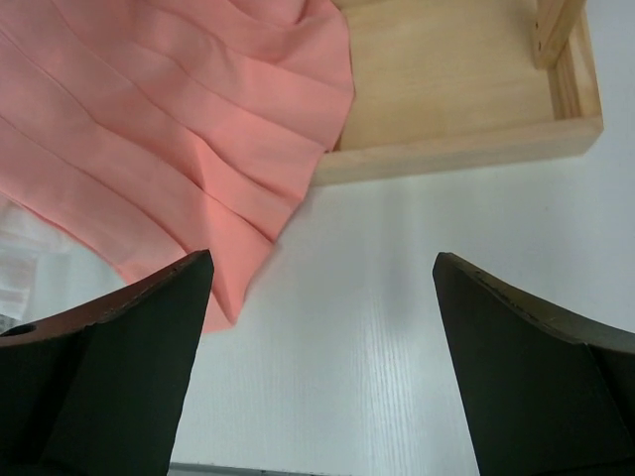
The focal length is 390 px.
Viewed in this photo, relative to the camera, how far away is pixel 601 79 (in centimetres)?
37.3

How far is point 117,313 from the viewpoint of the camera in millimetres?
86

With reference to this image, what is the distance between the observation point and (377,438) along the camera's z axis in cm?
37.5

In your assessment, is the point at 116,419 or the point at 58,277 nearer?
the point at 116,419

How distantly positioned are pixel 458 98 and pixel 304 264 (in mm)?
241

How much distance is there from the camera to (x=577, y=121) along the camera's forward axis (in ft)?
1.057

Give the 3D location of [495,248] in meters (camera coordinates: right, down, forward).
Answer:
(0.174, 0.027, 0.367)

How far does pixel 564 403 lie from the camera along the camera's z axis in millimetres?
73

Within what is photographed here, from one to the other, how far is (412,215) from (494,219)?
77mm

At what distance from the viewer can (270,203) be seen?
428mm

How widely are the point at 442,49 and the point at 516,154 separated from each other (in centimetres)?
15.8

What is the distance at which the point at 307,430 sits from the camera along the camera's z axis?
39.3 centimetres

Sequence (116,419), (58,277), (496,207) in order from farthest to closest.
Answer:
1. (58,277)
2. (496,207)
3. (116,419)

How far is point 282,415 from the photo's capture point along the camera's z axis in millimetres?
404

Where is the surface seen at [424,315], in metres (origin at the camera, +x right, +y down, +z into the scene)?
(0.113, 0.095, 0.389)

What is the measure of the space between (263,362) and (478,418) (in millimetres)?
344

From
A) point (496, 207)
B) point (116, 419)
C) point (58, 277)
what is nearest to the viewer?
point (116, 419)

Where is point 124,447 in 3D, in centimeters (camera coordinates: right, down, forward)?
(-4.2, 5.2, 8.9)

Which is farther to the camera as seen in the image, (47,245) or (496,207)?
(47,245)

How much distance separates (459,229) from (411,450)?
215mm

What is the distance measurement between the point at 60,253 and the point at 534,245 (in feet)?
1.909

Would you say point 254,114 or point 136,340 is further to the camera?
point 254,114

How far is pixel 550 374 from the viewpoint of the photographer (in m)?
0.077
